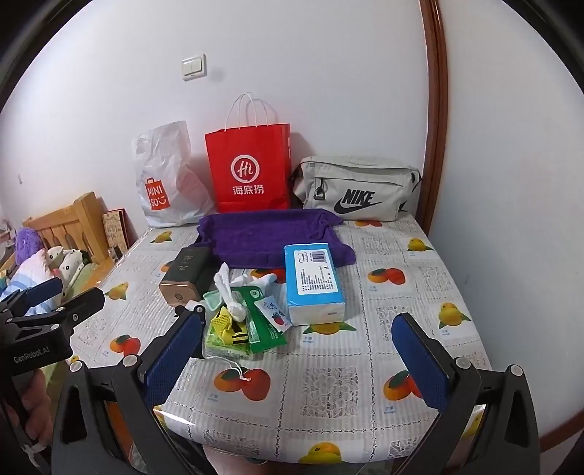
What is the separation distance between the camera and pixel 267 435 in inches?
8.26

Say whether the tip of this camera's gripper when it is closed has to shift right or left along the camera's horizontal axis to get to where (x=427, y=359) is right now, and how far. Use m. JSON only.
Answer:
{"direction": "right", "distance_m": 0.050}

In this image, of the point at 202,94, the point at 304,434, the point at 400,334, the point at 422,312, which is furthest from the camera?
the point at 202,94

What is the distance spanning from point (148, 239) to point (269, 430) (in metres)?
0.643

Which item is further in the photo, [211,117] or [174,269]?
[211,117]

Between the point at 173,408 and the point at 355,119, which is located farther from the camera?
the point at 355,119

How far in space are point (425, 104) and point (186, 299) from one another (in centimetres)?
88.6

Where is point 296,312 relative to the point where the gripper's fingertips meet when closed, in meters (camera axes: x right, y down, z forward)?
(-0.002, 0.061, 0.207)

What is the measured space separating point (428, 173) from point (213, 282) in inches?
29.80

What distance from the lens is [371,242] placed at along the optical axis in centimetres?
55.4

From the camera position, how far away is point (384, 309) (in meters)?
0.374

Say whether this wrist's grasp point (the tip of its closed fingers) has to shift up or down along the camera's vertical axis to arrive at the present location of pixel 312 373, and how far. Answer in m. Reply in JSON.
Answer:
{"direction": "down", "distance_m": 0.142}

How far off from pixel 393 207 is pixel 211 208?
56.6 centimetres

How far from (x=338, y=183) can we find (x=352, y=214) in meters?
0.099

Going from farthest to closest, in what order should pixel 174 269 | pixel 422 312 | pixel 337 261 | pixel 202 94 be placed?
pixel 202 94
pixel 337 261
pixel 174 269
pixel 422 312

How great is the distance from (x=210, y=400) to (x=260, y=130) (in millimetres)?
604

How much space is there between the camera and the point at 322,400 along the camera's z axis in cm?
25.0

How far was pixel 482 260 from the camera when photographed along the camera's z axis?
44.9 centimetres

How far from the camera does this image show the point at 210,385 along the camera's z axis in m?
0.267

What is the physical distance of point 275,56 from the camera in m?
0.504

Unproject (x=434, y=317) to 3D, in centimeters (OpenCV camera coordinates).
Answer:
(25.7, 12.7, 34.7)

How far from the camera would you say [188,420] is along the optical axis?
0.215m

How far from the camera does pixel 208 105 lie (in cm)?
59.2

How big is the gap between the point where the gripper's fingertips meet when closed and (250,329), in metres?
0.204

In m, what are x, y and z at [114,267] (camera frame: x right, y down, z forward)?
(-0.523, 0.054, 0.488)

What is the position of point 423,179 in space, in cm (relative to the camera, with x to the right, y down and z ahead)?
(46.1, -25.3, 70.0)

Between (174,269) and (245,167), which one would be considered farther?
(245,167)
